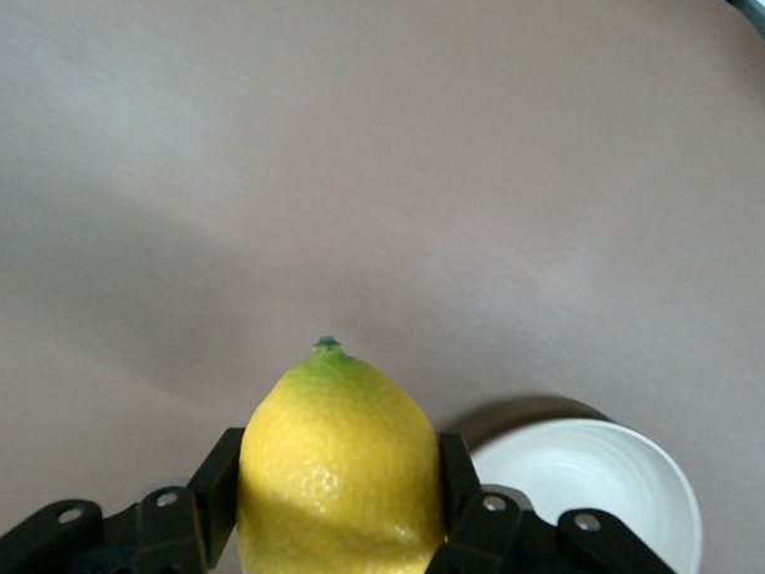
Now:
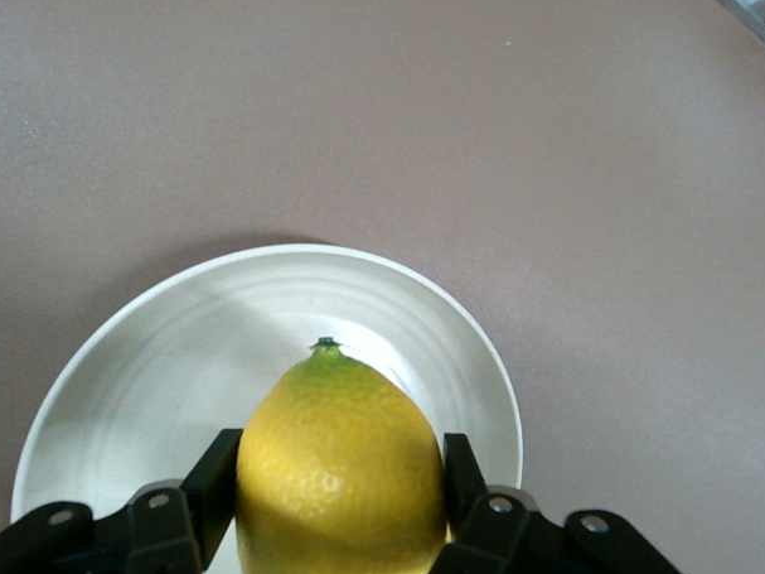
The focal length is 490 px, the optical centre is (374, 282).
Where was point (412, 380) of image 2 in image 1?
[620, 495]
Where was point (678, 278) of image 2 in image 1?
out of view
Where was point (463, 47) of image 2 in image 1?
[680, 270]
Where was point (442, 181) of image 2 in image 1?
[654, 360]
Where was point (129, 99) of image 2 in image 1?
[471, 313]
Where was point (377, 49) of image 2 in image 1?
[623, 275]
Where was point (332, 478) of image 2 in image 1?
moved
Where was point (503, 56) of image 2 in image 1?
[708, 274]
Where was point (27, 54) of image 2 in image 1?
[421, 290]
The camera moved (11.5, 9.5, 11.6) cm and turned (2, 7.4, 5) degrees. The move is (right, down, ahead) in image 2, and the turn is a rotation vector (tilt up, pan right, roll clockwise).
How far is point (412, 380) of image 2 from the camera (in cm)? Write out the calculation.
Same point in image 1: (620, 495)
Lens distortion: small
With the camera's turn undone = (620, 495) rotated by (-2, -7.4, -5) degrees = (565, 484)
Shift in x = 565 − 412 = 153 px
Pixels from centre = 565 − 374 = 191 px
Depth = (focal length × move right − pixels from centre × move ahead) ÷ shift = (490 × 11.5 − 191 × 11.6) ÷ 153 = (5635 − 2215.6) ÷ 153 = 3419.4 ÷ 153 = 22.3 cm
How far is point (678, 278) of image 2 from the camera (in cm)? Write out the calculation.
Same point in image 1: out of view, so can't triangulate
Estimated depth ≈ 27.0 cm
